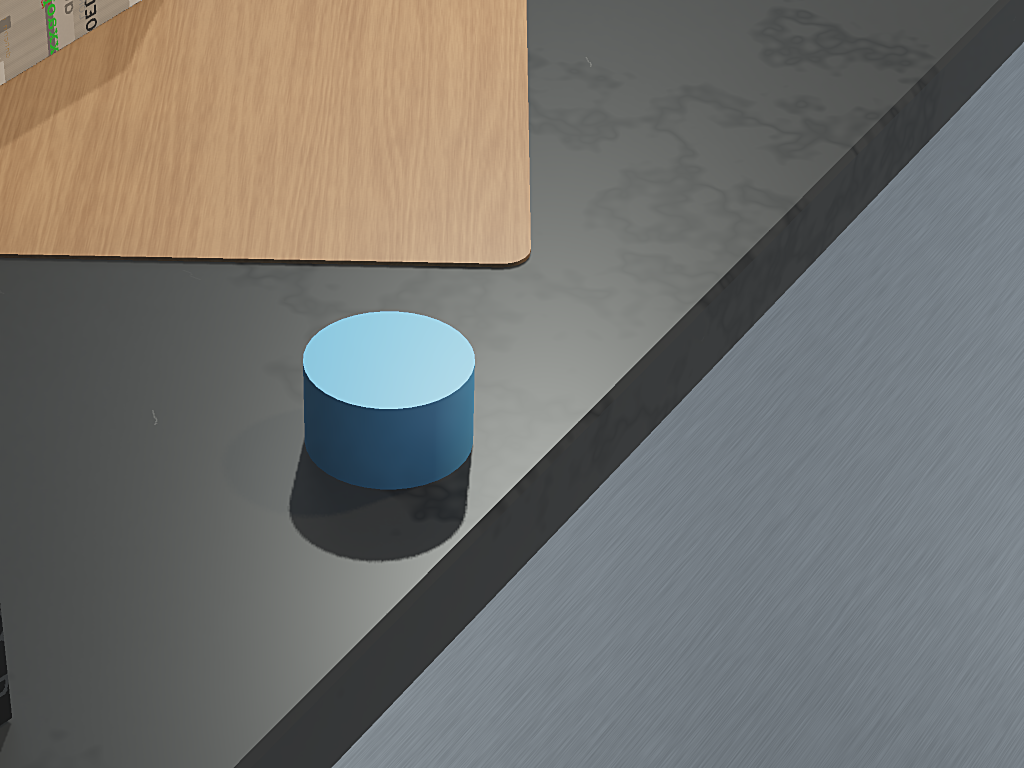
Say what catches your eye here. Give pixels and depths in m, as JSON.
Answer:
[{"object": "cylinder", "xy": [388, 399], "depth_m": 0.675}]

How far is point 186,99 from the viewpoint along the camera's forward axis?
841mm

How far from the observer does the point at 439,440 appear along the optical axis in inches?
26.87

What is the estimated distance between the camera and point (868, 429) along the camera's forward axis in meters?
1.962

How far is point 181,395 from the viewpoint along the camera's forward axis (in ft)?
2.350

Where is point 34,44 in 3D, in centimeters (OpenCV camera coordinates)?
(-14.7, -10.5, 85.1)

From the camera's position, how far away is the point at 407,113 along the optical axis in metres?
0.838

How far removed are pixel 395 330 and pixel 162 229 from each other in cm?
11.0

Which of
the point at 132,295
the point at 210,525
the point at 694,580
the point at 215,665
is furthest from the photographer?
the point at 694,580

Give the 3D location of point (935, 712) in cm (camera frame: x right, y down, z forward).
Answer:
(26.4, 20.4, 171.8)

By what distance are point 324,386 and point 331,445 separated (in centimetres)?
1.6

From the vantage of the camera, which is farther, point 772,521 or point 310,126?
point 772,521

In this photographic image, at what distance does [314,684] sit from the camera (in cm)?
62.5

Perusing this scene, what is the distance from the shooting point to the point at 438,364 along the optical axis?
27.07 inches

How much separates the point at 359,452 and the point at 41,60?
0.238 meters

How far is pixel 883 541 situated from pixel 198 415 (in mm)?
1199

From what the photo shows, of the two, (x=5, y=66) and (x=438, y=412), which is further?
(x=5, y=66)

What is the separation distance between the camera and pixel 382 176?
2.647 ft
